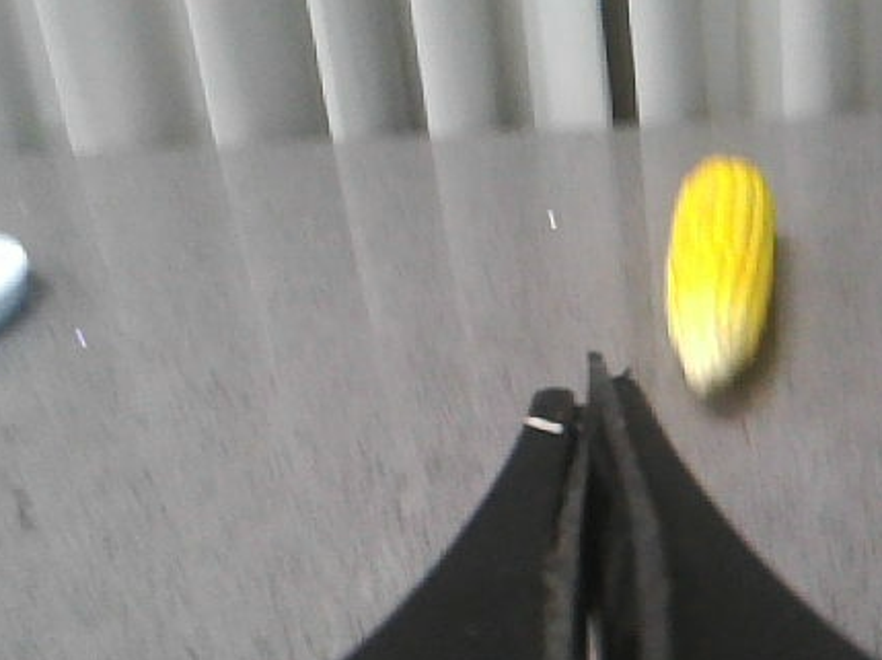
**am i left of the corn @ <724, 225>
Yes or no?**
Yes.

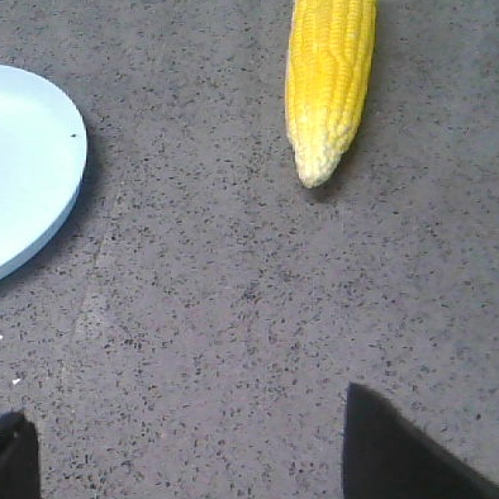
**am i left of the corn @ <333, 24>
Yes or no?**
Yes.

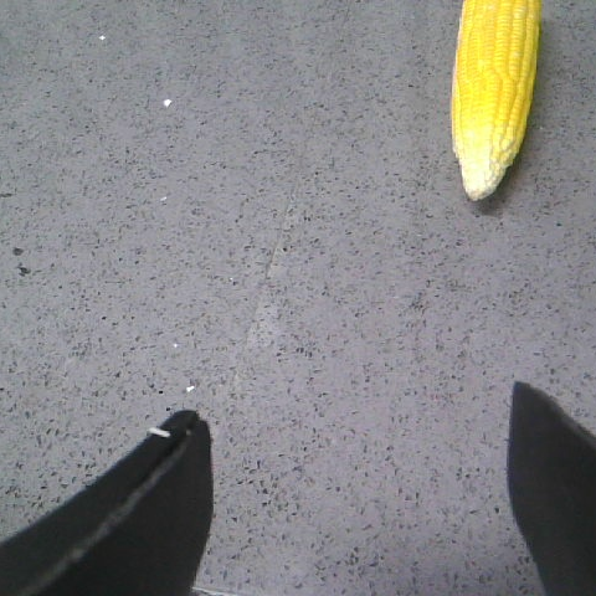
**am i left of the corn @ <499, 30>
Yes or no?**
Yes.

